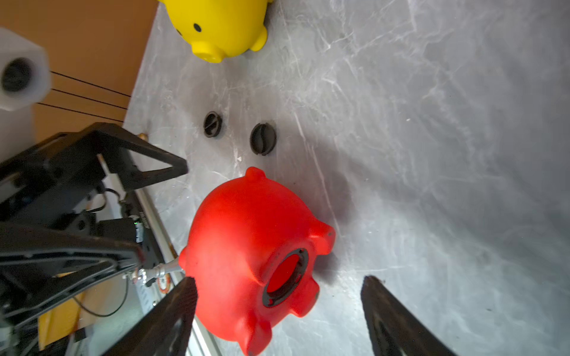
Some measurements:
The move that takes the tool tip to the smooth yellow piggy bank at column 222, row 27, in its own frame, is 56 mm left, 120 mm up and 170 mm forward.
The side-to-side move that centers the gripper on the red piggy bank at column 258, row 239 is 14 mm left.
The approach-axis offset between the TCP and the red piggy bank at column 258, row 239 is 33 mm.
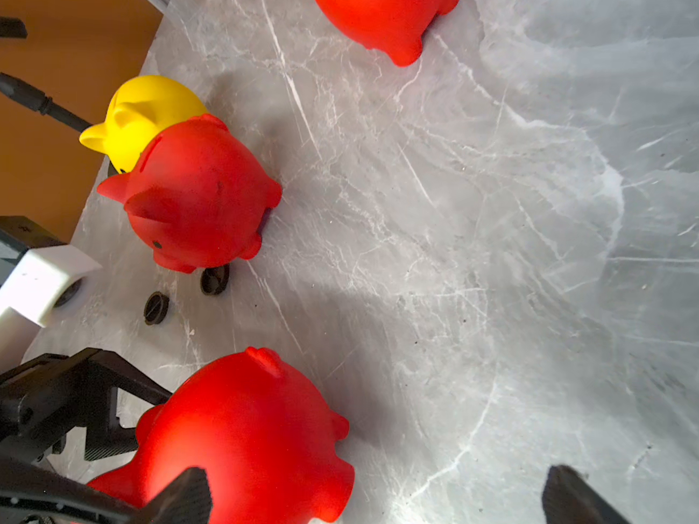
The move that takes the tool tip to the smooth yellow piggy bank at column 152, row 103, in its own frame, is 218 mm left, 75 mm up and 318 mm forward.
